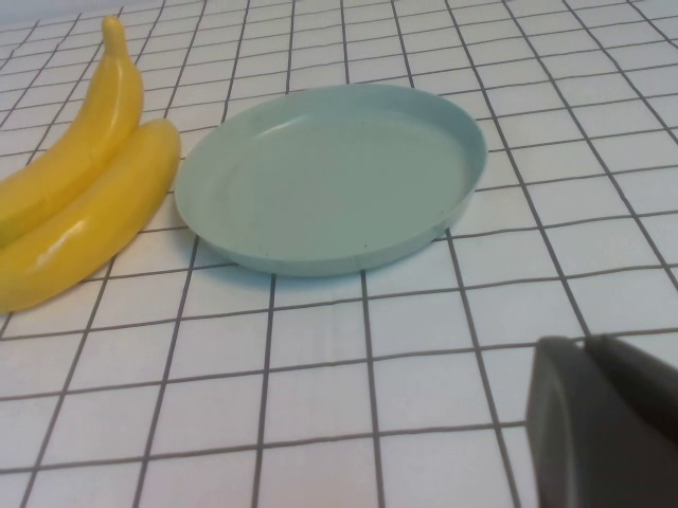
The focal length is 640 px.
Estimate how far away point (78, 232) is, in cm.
34.6
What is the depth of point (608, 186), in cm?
36.7
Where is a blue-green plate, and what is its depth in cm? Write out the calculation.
Location: (328, 175)
Edges: (177, 206), (486, 155)
Span in pixels = √((486 − 177)² + (206 − 155)²) = 313 px
Physical span ≈ 18.5 cm
Distance from the camera = focal length × physical span ÷ span in pixels = 640 × 18.5 ÷ 313 = 37.8 cm
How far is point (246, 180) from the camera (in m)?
0.415
